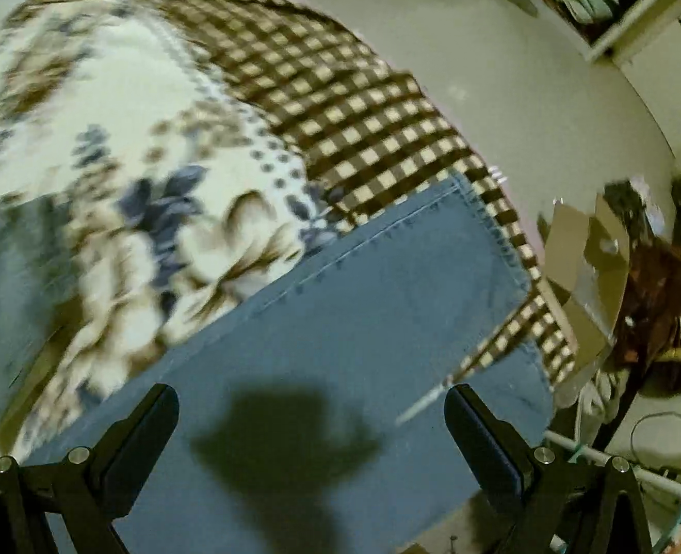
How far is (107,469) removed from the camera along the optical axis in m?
0.055

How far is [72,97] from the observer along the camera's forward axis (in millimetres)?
237

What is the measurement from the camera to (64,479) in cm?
4.5

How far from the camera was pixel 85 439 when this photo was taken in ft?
0.718

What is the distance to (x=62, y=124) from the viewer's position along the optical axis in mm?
235

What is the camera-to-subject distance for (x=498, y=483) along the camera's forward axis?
72 millimetres

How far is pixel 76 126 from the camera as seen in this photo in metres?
0.239
